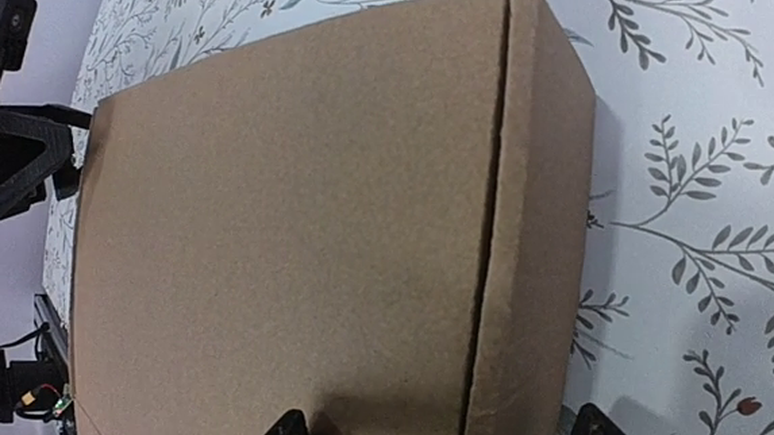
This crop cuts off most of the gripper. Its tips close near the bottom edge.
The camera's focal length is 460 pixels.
Operator: If the end effector travels 1.4 centimeters straight along where it's pointed, does it stop short of the cardboard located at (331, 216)? Yes or no?
Robot: yes
Operator: Move the end effector until it points at the cardboard — how far in each direction, sideways and vertical? No need to be exact.
Robot: Slide 2 centimeters left and 4 centimeters up.
